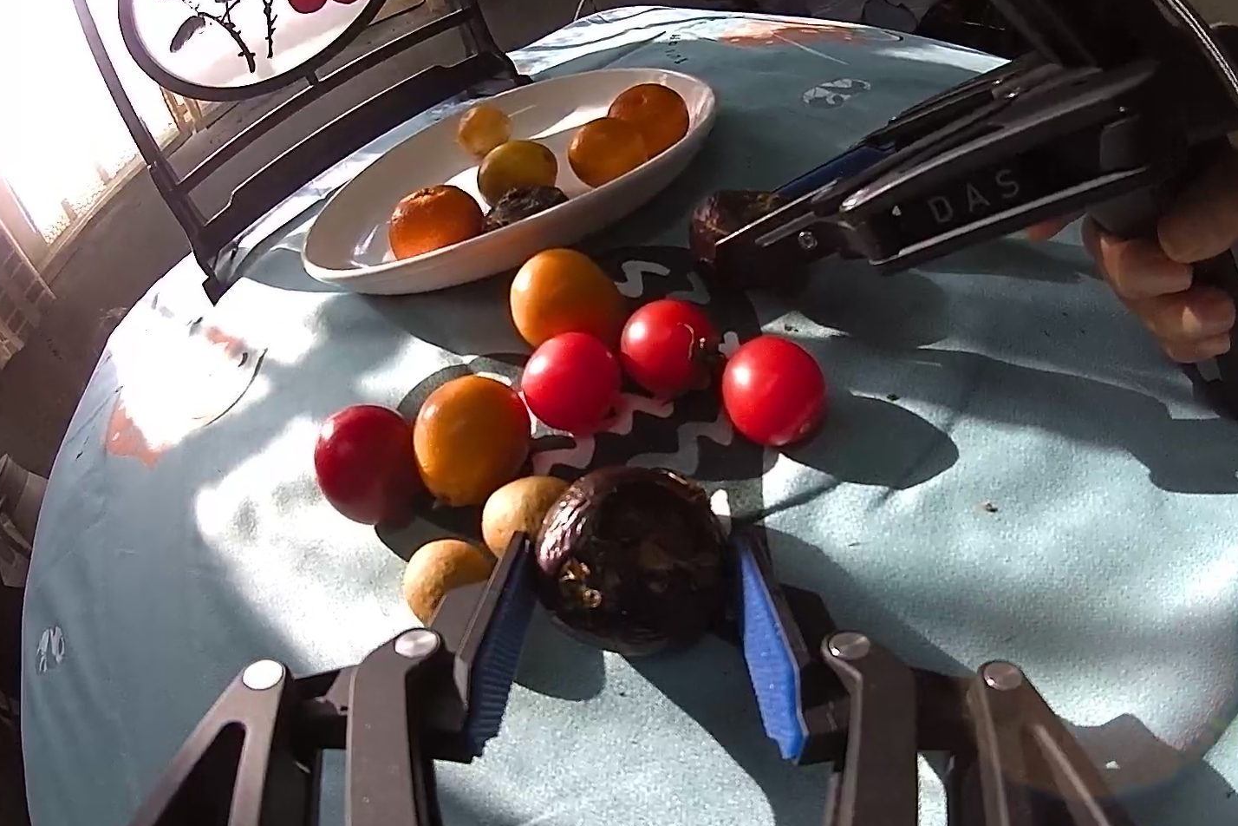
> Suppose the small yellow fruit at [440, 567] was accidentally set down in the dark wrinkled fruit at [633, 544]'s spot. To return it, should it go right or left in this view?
left
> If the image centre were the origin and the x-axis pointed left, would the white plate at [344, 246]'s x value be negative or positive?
positive
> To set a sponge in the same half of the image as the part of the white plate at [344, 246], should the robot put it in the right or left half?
left
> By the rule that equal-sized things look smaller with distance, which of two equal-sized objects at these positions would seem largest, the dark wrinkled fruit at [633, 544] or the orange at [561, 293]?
the dark wrinkled fruit
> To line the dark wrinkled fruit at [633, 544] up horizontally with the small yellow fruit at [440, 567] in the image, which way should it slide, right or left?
left
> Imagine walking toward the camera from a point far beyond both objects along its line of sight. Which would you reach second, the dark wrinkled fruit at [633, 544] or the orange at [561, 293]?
the dark wrinkled fruit
